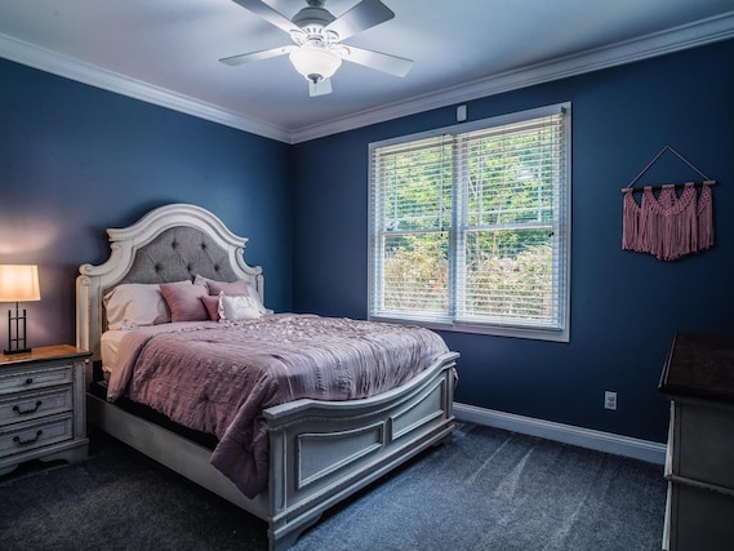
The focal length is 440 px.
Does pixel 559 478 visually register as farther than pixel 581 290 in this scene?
No

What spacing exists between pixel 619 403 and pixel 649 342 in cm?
44

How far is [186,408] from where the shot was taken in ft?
7.13

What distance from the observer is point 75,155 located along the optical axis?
316 centimetres

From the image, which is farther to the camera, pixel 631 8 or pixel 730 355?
pixel 631 8

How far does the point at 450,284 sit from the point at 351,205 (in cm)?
133

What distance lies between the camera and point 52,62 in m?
3.01

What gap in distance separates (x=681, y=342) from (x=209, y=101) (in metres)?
3.83

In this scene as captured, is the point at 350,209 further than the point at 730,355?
Yes

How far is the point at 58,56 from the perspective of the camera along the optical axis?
301cm

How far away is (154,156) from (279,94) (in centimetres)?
115

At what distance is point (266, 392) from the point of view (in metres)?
1.86

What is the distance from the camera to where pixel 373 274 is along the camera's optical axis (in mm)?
4125

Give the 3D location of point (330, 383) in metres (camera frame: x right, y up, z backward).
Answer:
(-0.17, -0.52, -2.10)

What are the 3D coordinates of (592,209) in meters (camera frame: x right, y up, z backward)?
(1.53, 0.44, -2.94)

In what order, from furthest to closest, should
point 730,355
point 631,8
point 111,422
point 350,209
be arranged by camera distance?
point 350,209
point 111,422
point 631,8
point 730,355

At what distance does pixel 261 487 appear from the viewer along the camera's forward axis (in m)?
1.83

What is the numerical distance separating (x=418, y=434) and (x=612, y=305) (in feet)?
5.01

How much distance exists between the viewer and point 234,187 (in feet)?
13.9

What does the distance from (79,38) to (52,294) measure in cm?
170

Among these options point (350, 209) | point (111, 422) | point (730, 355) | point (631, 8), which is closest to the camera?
point (730, 355)

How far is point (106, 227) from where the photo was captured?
131 inches

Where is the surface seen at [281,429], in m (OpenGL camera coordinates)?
(-0.36, -0.64, -1.84)
